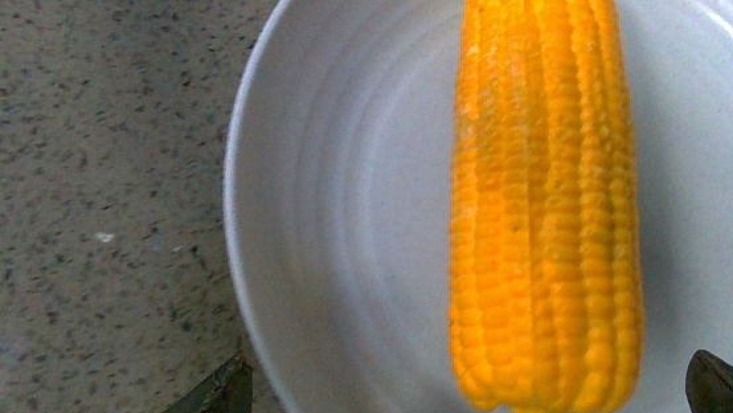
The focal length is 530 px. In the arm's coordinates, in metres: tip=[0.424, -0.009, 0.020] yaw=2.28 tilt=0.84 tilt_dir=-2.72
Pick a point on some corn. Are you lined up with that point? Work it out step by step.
Corn: at (545, 274)
Where the gripper would land if lowered vertically: (388, 376)
Gap right in the picture ~ 0.027 m
Gap up in the picture ~ 0.023 m
Picture right, in the arm's axes = (cos(yaw), sin(yaw)) = (cos(2.28), sin(2.28)) = (-0.651, 0.759)
Picture up, in the arm's axes = (-sin(yaw), cos(yaw)) = (-0.759, -0.651)
Move = gap right * picture right + gap up * picture up = 0.027 * (-0.651, 0.759) + 0.023 * (-0.759, -0.651) = (-0.035, 0.006) m
Target = tip + move = (0.424, -0.009) + (-0.035, 0.006) = (0.389, -0.003) m
Length of the move = sqrt((-0.035)**2 + 0.006**2) = 0.036 m
Lined up (within 0.02 m)? 0.036 >= 0.02, so no
